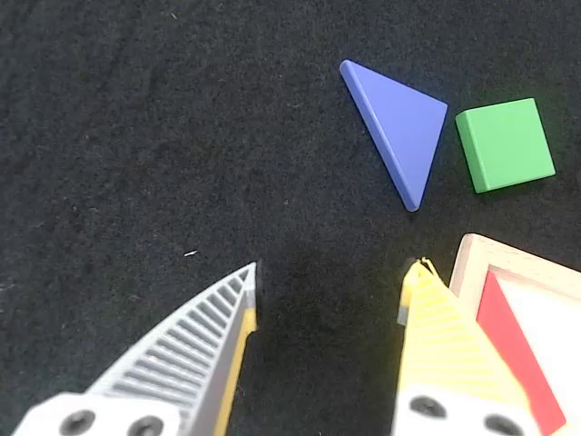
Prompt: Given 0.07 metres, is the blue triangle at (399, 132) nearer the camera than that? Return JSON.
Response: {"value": false}

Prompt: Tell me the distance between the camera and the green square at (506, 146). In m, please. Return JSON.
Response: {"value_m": 0.173}

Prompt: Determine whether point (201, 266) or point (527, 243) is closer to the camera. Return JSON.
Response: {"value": "point (201, 266)"}

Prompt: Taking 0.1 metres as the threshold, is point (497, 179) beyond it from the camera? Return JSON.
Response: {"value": true}

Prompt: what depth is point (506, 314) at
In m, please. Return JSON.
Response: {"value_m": 0.168}

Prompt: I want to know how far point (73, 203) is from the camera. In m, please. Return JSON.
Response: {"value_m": 0.144}

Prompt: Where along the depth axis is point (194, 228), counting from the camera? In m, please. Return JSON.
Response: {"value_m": 0.151}

